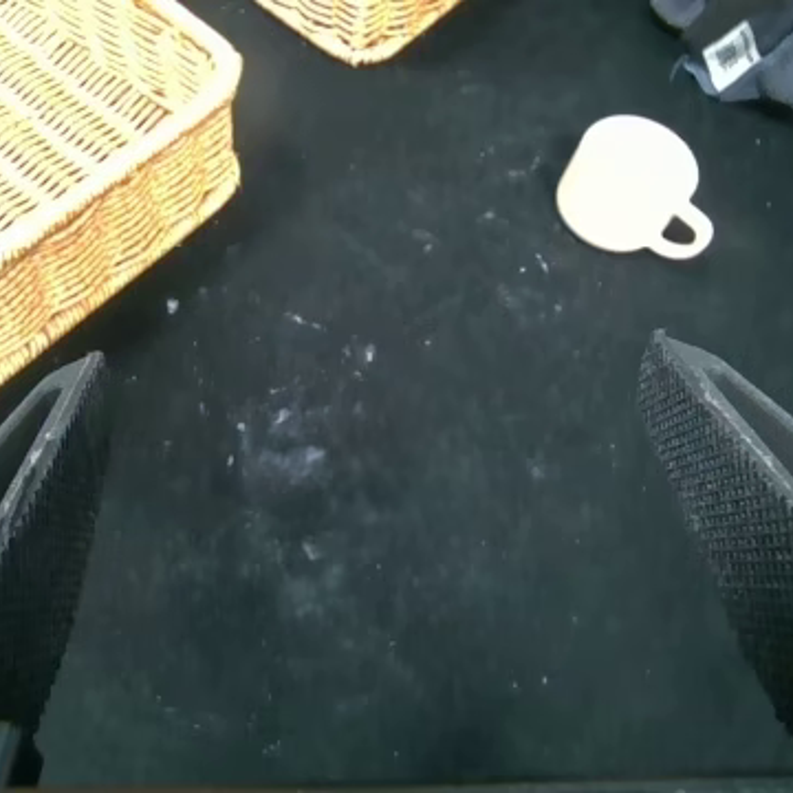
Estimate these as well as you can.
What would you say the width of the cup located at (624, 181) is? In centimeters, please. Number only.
6.0

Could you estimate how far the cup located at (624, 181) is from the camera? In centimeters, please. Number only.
32.7

